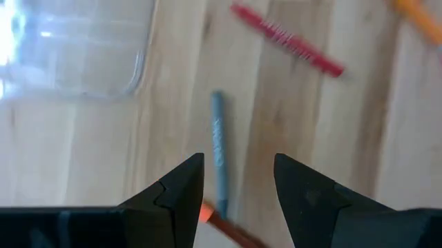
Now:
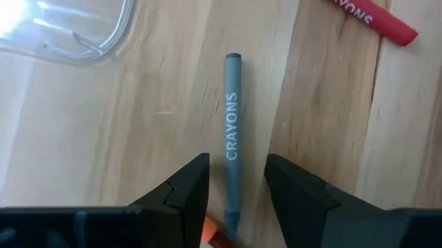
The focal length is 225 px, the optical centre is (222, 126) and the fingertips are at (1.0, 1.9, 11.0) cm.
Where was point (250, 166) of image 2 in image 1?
[233, 169]
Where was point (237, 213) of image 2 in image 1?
[226, 201]
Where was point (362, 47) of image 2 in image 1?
[308, 80]
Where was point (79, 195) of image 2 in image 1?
[117, 191]
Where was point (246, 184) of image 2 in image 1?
[232, 181]
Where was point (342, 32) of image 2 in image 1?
[294, 70]
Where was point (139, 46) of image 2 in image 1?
[150, 89]
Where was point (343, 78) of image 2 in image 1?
[296, 102]
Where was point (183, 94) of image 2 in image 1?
[183, 121]
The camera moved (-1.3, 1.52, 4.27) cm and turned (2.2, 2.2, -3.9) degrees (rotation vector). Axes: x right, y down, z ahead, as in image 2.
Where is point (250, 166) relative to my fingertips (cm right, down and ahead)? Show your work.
In image 1: (233, 169)
Lens distortion: small
Corrected for the turn = (233, 169) rotated by (-2.2, -2.2, 3.9) degrees = (221, 178)
Parallax in x = 221 − 250 = -29 px
Pixels from centre = 221 − 222 = -1 px
Depth = (focal length × move right − pixels from centre × move ahead) / parallax = (225 × (-1.3) − (-1) × 4.27) / (-29) = (-292.5 − (-4.27)) / (-29) = -288.23 / (-29) = 9.9 cm
Right of the camera = (x − centre x) × depth / focal length = (250 − 222) × 9.9 / 225 = 1.2 cm
Down from the camera = (y − centre y) × depth / focal length = (166 − 126) × 9.9 / 225 = 1.8 cm
Offset = (right, down, depth) − fingertips = (1.2, 1.8, 9.9) − (1.0, 1.9, 11.0) = (0.2, -0.1, -1.1) cm
Between the fingers? yes
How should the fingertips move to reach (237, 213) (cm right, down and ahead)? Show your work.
In image 1: (226, 201)
Lens distortion: small
Corrected for the turn = (226, 201) rotated by (-2.2, -2.2, 3.9) degrees = (212, 211)
Parallax in x = 212 − 237 = -25 px
Pixels from centre = 212 − 222 = -10 px
Depth = (focal length × move right − pixels from centre × move ahead) / parallax = (225 × (-1.3) − (-10) × 4.27) / (-25) = (-292.5 − (-42.7)) / (-25) = -249.8 / (-25) = 10.0 cm
Right of the camera = (x − centre x) × depth / focal length = (237 − 222) × 10.0 / 225 = 0.7 cm
Down from the camera = (y − centre y) × depth / focal length = (213 − 126) × 10.0 / 225 = 3.9 cm
Offset = (right, down, depth) − fingertips = (0.7, 3.9, 10.0) − (1.0, 1.9, 11.0) = (-0.3, 2.0, -1.0) cm
Between the fingers? maybe
